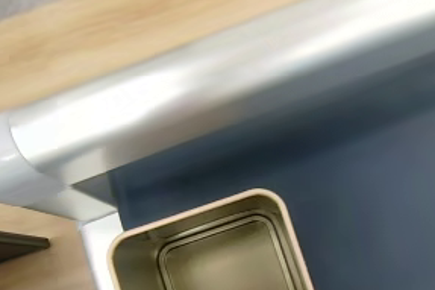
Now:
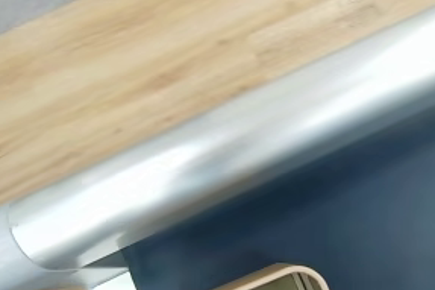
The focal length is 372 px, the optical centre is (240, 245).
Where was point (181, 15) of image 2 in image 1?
[198, 8]
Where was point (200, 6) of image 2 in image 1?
[217, 1]
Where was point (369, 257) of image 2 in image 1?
[343, 215]
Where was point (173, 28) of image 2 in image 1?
[189, 19]
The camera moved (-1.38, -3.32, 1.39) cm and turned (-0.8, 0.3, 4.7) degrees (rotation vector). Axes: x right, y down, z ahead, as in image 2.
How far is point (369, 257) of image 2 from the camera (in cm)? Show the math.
Match in image 1: (343, 215)
Lens distortion: small
Without the rotation = (343, 215) rotated by (0.8, -0.3, -4.7) degrees = (338, 202)
Shift in y = 202 - 257 = -55 px
Pixels from centre = 202 - 245 = -43 px
Depth = (focal length · move down - pixels from centre · move ahead) / shift = (372 · (-3.32) - (-43) · 1.39) / (-55) = (-1235.04 - (-59.77)) / (-55) = -1175.27 / (-55) = 21.4 cm
